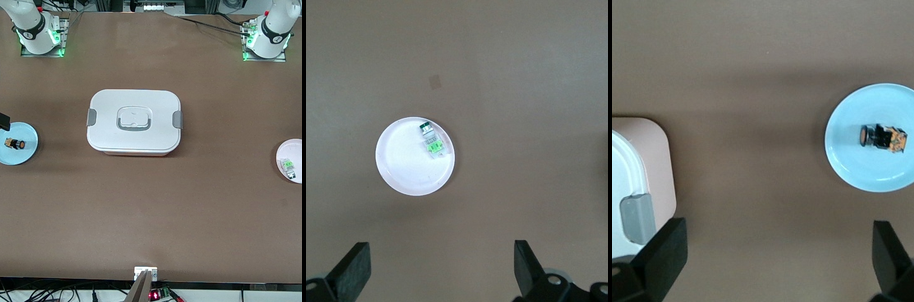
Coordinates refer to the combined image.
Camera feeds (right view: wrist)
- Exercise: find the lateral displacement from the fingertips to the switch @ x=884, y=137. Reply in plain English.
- Measured left/right from the fingertips, the switch @ x=884, y=137 sits 138 mm right.
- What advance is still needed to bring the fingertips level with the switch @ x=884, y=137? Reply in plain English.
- In the pointing direction, the distance still to close between the jaws and the switch @ x=884, y=137 is 327 mm.
